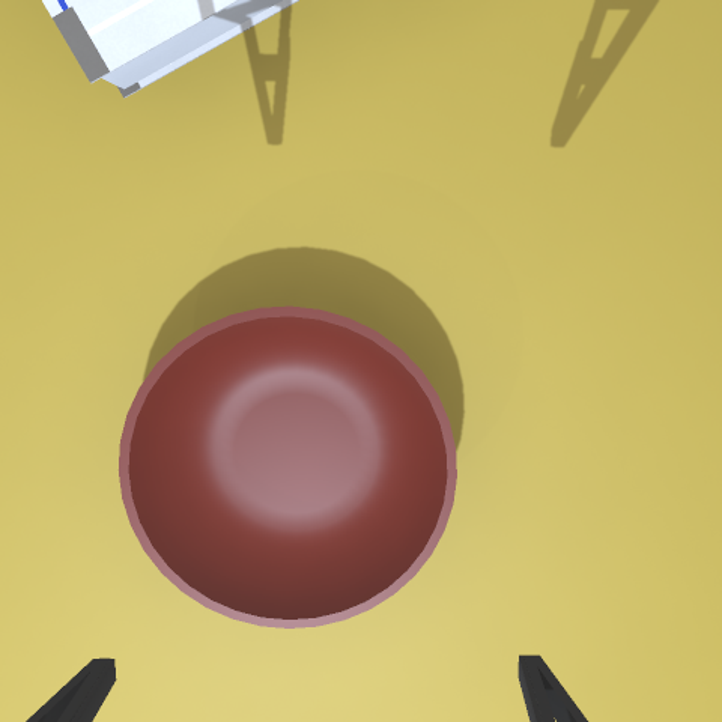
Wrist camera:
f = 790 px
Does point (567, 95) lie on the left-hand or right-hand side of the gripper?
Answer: right
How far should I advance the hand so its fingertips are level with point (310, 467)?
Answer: around 13.0 centimeters
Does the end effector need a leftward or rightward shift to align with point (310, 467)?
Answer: left
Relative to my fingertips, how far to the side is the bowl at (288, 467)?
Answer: 2.2 centimeters left
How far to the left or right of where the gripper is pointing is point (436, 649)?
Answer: 2.7 centimeters right
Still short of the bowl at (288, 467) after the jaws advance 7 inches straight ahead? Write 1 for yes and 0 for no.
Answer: 0
